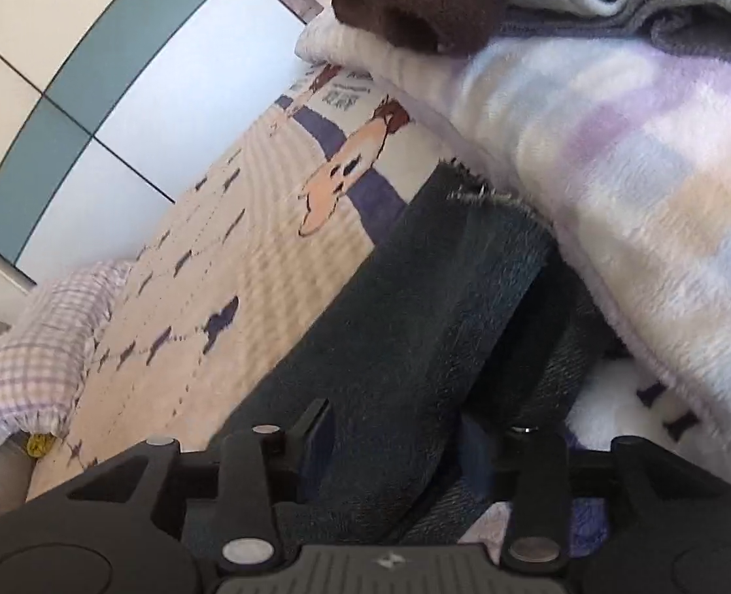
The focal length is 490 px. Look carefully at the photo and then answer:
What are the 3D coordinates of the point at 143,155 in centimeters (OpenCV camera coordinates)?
(-90.1, -56.6, 176.4)

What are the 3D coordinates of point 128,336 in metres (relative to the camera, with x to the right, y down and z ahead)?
(-0.455, 0.077, 0.854)

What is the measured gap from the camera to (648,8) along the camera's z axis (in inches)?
3.94

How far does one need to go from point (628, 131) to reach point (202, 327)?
1.568ft

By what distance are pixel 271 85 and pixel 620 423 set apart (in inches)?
74.44

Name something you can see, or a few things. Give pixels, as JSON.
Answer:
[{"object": "bedspread", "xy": [267, 214]}]

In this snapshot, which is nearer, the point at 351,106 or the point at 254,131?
the point at 351,106

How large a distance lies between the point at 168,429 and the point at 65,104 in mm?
1797

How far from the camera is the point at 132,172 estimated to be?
1783 mm

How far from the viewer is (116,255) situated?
192.3 centimetres

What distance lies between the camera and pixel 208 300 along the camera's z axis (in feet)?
1.79

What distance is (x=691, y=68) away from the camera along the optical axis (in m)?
0.09

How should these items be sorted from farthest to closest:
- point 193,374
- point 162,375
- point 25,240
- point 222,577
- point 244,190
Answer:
point 25,240
point 244,190
point 162,375
point 193,374
point 222,577

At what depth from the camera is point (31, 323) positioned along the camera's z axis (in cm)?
109.1

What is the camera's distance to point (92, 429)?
2.200 feet

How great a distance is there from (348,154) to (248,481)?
1.387ft

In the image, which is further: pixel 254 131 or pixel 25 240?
pixel 25 240

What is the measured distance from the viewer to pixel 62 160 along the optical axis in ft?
5.51
